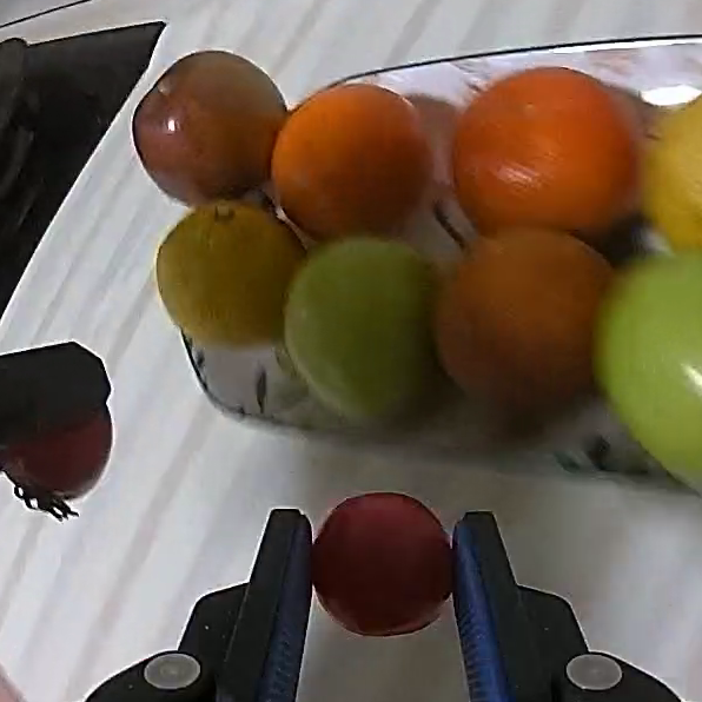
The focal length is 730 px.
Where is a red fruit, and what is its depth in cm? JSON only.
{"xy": [381, 554], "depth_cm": 11.9}
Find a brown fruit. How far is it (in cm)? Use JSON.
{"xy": [210, 118], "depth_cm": 26.8}
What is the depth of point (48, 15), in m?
0.666
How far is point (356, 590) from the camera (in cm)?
11.8
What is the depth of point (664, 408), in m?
0.152
